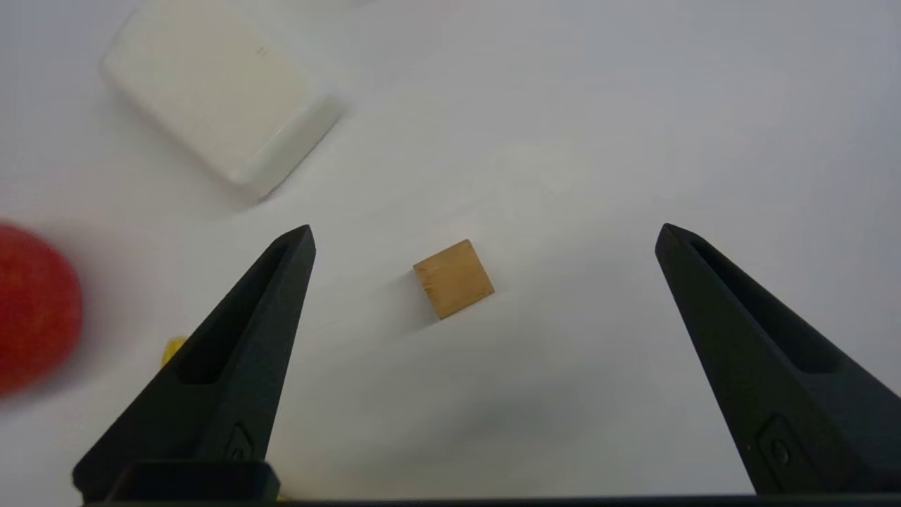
1. Seen by the camera, which item is not farther left, the white block seen at <242, 104> or the small wooden cube seen at <452, 273>?
the small wooden cube
2. If a card slides sideways across the lens and the small wooden cube seen at <452, 273> is still visible after the white block seen at <242, 104> is hidden, which side did the card come from, right or left?
left
